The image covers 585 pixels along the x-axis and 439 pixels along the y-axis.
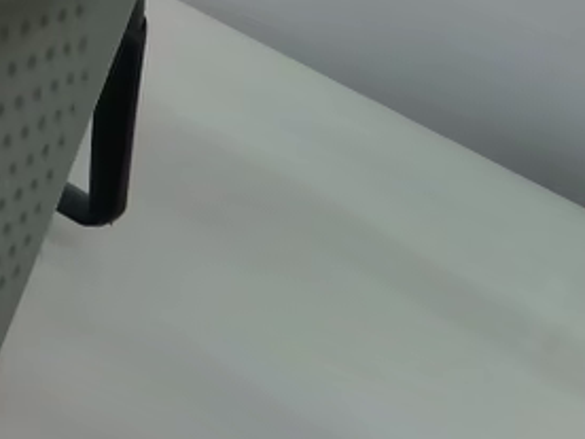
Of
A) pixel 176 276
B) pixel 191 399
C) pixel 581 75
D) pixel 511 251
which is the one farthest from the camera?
pixel 581 75

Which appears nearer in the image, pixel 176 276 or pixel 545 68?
pixel 176 276

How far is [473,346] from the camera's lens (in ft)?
1.909

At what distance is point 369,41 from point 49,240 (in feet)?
1.483

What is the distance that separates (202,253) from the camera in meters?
0.556

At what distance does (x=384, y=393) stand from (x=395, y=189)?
0.251m

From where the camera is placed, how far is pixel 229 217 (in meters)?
0.605

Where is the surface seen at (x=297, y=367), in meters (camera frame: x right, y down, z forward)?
(0.002, 0.057, 0.495)

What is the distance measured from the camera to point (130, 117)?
0.474 m

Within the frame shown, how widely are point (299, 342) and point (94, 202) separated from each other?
100mm

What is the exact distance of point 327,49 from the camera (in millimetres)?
928

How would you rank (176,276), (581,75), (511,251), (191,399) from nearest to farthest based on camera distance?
(191,399), (176,276), (511,251), (581,75)

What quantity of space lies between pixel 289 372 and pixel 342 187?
8.98 inches

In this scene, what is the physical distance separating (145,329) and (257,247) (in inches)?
4.79

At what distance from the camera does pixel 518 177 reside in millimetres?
867

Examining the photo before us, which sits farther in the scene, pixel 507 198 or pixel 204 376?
pixel 507 198

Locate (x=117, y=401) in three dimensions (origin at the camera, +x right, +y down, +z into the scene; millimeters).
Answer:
(-58, 60, 423)

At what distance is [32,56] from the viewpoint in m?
0.289

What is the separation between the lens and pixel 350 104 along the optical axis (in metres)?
0.862

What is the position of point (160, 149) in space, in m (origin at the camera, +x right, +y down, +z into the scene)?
(-0.066, -0.035, 0.650)

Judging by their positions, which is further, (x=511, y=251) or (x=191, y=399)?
(x=511, y=251)

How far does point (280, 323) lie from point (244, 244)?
0.067 m

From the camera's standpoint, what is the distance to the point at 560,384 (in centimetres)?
58.2
